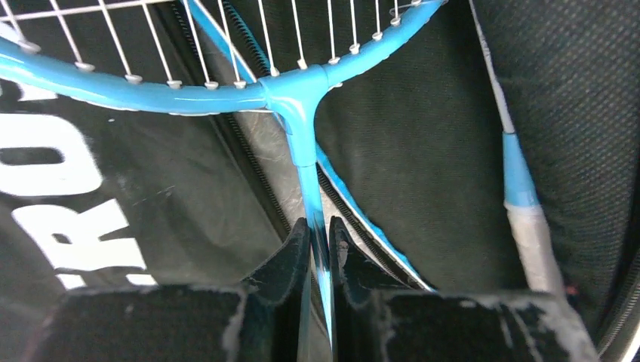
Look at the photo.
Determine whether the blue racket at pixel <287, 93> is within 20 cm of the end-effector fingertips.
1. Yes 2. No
1. Yes
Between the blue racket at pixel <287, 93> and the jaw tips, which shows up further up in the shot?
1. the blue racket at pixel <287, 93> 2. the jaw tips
1. the blue racket at pixel <287, 93>
